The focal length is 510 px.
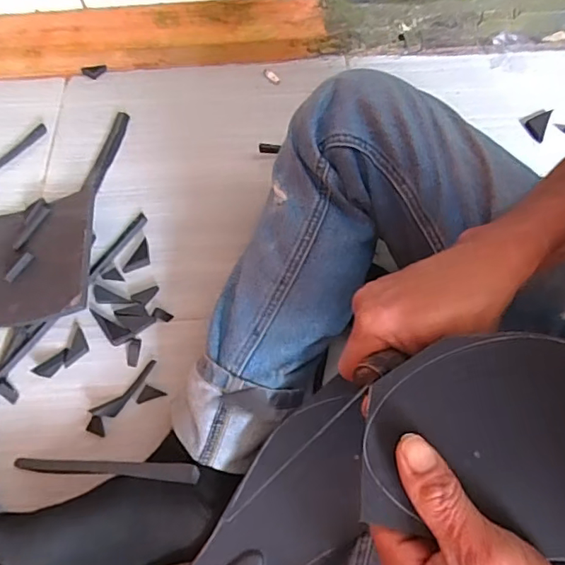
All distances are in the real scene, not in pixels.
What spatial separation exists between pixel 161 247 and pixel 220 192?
10.3cm

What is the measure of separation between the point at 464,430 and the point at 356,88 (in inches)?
11.76

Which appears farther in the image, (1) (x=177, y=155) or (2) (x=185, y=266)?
(1) (x=177, y=155)

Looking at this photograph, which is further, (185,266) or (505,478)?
(185,266)

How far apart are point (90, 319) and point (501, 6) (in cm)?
68.3

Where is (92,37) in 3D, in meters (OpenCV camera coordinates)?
(-0.266, -0.343, 0.700)

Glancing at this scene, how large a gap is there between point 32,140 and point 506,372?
640mm

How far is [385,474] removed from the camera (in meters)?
0.249

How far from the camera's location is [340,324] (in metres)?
0.466

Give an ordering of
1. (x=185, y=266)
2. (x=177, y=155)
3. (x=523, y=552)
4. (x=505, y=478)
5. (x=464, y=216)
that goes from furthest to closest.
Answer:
(x=177, y=155)
(x=185, y=266)
(x=464, y=216)
(x=505, y=478)
(x=523, y=552)

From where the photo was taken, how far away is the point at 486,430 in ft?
0.826

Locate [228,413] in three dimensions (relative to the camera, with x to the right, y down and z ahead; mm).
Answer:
(-45, 110, 433)

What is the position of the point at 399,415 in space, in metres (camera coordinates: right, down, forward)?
(0.059, 0.067, 0.259)

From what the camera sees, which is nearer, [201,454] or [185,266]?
[201,454]

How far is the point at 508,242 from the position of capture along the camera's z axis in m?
0.286

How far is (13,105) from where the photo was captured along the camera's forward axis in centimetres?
69.7

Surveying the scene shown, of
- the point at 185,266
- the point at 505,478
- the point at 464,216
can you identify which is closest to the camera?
the point at 505,478

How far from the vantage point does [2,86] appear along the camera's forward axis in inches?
28.04

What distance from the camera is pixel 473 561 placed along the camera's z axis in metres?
0.213

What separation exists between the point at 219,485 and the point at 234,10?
603mm

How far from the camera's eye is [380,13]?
2.303 ft

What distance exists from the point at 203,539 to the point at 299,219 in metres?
0.273

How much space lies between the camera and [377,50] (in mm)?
717
